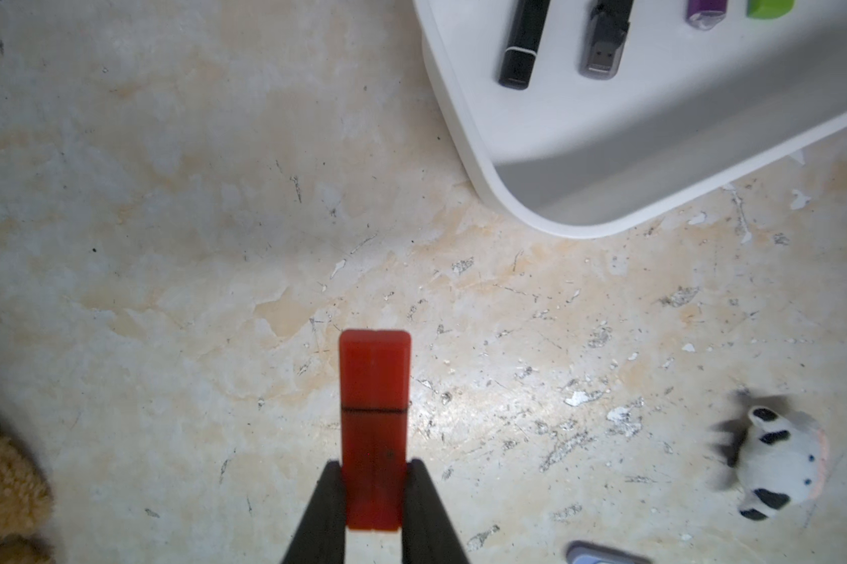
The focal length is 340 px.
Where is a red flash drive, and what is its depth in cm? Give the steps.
Position in the image: (376, 352)
Endpoints: (374, 331), (374, 529)
Size in the image = 529 - 331 = 198 px
Actual size: about 4.7 cm
Distance = focal length * actual size / size in the image = 340 * 4.7 / 198 = 8.1 cm
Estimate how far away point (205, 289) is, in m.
0.228
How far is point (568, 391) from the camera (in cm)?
22.4
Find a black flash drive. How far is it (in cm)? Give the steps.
Position in the image: (608, 29)
Endpoints: (589, 24), (627, 31)
Size in the image = sqrt((627 - 589)^2 + (31 - 24)^2) = 39 px
Actual size: about 2.1 cm
Distance = focal length * actual size / size in the image = 340 * 2.1 / 39 = 18.3 cm
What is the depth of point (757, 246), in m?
0.211
